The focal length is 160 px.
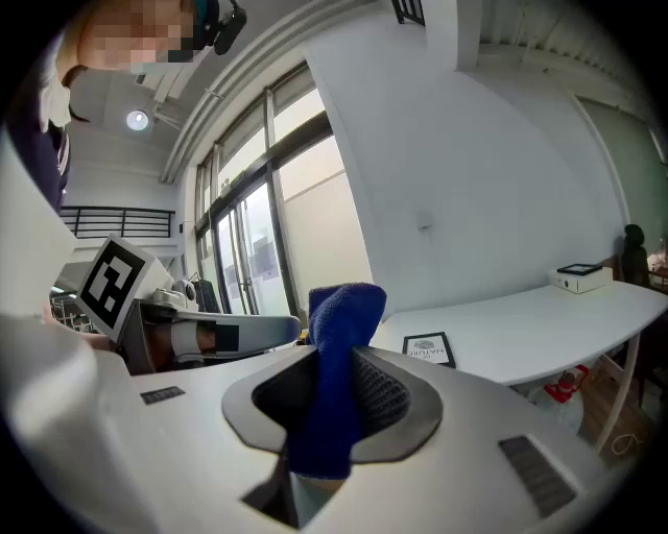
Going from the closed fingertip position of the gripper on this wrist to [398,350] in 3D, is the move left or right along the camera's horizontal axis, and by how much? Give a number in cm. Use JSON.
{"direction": "right", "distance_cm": 23.0}

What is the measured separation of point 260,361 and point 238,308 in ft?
8.715

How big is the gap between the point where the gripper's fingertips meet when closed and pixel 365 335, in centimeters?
3.2

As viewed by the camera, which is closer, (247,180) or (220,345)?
(220,345)

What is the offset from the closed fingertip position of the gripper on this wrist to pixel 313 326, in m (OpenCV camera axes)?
(-0.007, -0.010, 0.004)

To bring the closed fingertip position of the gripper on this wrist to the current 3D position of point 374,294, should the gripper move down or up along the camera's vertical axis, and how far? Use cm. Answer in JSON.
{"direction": "up", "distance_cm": 3.3}

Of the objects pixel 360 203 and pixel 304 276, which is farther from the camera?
pixel 304 276

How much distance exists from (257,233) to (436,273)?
2.005 m

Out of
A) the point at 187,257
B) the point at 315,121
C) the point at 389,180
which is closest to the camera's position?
the point at 389,180

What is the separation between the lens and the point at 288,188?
1.700 meters

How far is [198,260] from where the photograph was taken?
2.919 meters

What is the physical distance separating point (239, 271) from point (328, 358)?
2432mm

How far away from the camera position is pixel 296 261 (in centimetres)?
168.9

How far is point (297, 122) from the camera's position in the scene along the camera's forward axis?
1.546m

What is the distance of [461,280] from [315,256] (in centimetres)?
122.7

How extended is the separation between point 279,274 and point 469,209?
1.800 meters

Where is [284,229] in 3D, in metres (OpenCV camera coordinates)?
(-0.539, -0.426, 1.706)

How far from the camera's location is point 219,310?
7.663 feet

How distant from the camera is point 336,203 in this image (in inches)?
55.39

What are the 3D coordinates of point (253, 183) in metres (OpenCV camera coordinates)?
(-1.096, -1.175, 1.898)

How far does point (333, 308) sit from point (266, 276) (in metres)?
1.968

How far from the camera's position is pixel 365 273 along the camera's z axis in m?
1.320

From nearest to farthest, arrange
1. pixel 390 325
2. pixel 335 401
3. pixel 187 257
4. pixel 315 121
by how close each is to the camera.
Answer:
pixel 335 401
pixel 390 325
pixel 315 121
pixel 187 257

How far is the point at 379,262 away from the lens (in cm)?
93.7

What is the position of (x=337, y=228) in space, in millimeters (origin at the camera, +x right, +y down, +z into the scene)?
(47, -357, 1419)

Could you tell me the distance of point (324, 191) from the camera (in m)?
1.470

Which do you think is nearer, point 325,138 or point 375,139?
point 375,139
